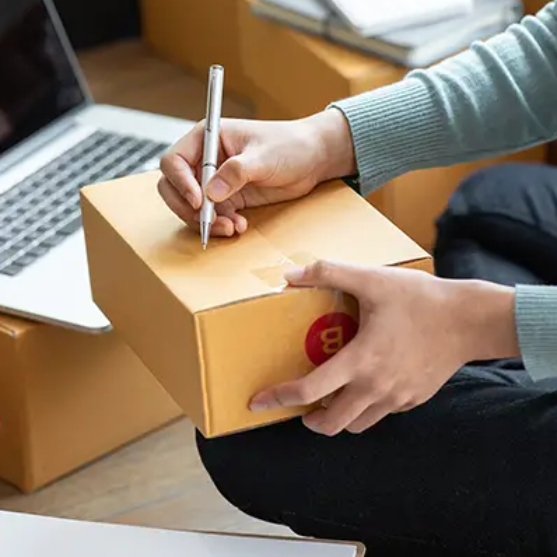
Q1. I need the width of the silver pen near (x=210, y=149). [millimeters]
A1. 12 mm

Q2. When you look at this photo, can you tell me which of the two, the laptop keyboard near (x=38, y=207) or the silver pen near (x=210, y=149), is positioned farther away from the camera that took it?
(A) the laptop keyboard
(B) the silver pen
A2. (A)

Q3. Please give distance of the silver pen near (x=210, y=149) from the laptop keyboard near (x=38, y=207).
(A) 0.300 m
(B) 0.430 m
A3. (B)

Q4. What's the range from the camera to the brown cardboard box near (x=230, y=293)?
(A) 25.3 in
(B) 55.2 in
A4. (B)

